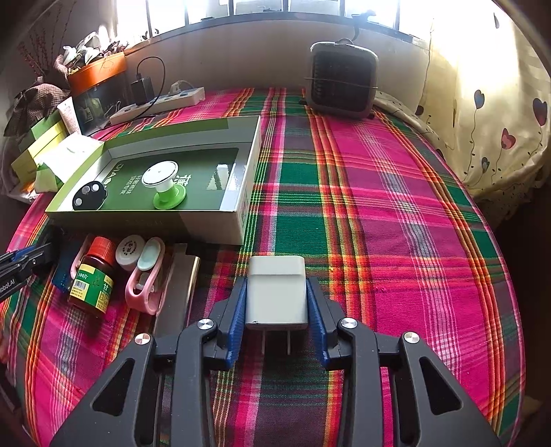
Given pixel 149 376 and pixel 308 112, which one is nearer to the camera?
pixel 149 376

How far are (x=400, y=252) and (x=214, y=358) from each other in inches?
5.79

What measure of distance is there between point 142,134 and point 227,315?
265mm

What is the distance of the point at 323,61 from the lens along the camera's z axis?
0.249 m

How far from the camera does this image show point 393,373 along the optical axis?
0.197 feet

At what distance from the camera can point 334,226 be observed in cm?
16.1

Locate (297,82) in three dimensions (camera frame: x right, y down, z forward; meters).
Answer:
(0.058, -0.382, 0.446)

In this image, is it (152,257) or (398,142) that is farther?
(398,142)

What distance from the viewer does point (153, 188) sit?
0.192 m

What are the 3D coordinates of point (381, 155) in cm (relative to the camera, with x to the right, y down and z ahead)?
(13.7, -9.6, 23.5)

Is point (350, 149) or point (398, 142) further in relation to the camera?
point (398, 142)

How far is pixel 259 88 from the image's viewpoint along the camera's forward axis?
0.473 m

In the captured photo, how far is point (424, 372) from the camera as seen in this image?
0.048 m

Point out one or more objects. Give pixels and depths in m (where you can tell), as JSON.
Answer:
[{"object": "brown pill bottle", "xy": [93, 279]}, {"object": "white plug charger", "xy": [276, 292], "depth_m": 0.109}]

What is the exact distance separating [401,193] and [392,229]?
59mm

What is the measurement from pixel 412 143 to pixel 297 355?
349 mm

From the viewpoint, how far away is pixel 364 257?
0.143 meters

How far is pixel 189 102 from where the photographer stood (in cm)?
37.0
